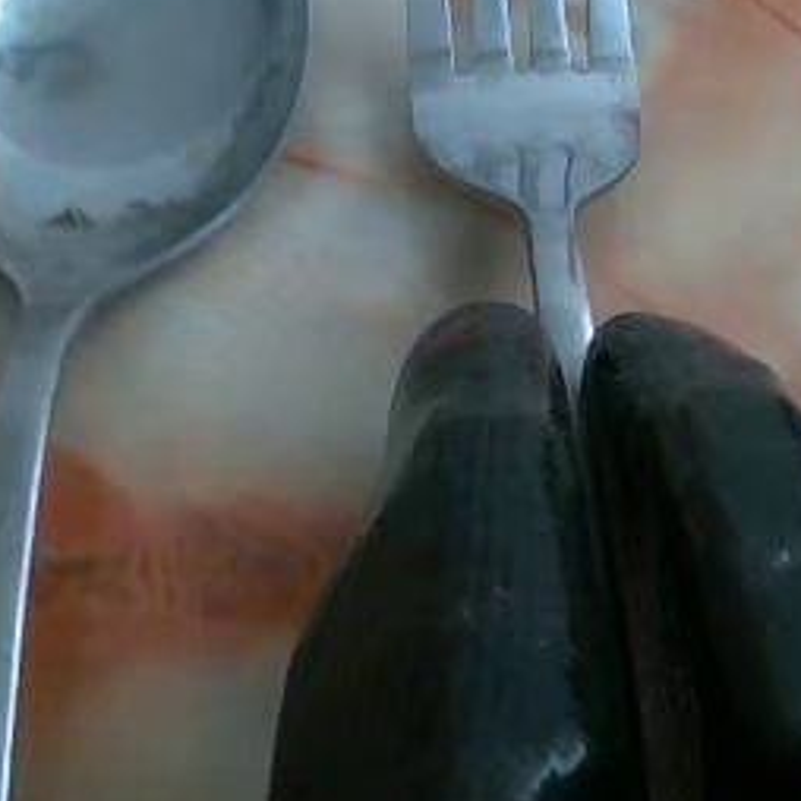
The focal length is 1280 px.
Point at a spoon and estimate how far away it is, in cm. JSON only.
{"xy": [105, 45], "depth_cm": 13.8}
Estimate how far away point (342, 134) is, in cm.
13.4
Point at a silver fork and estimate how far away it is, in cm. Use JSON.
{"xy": [534, 127], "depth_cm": 13.3}
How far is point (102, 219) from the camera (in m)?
0.13
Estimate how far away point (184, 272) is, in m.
0.12
